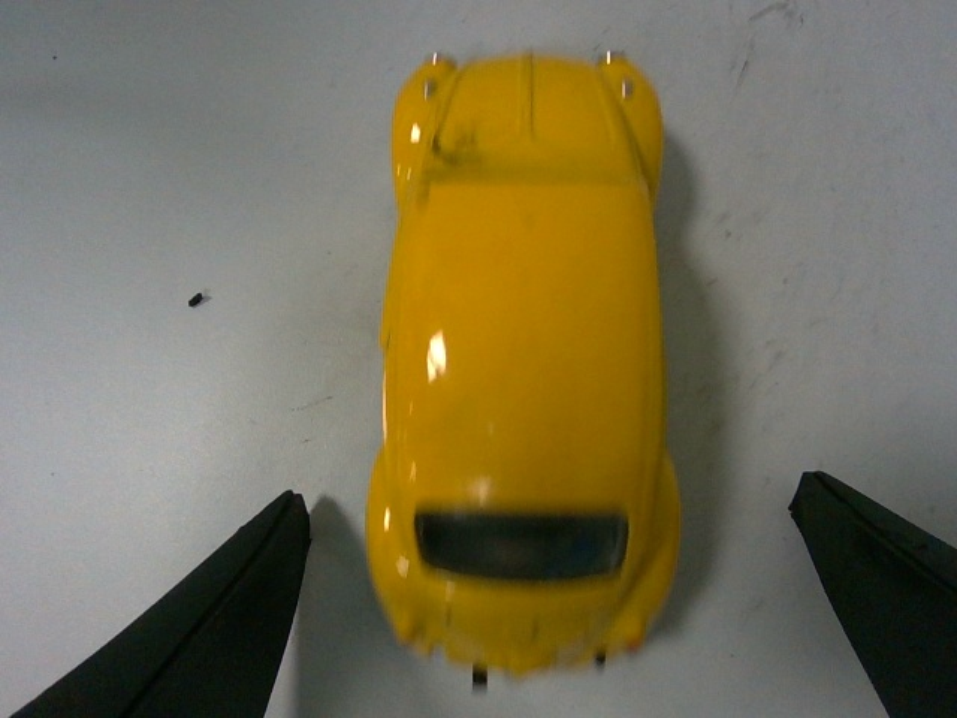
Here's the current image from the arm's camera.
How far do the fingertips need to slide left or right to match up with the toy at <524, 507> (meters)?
left 0.002m
